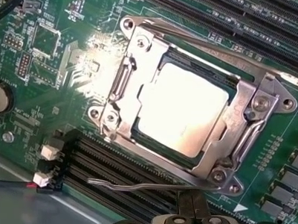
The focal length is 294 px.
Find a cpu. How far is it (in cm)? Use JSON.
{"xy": [183, 112], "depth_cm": 15.9}
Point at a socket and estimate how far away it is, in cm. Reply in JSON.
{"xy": [261, 102], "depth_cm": 15.0}
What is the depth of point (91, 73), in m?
0.17
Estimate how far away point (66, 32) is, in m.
0.17
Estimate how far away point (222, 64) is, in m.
0.15
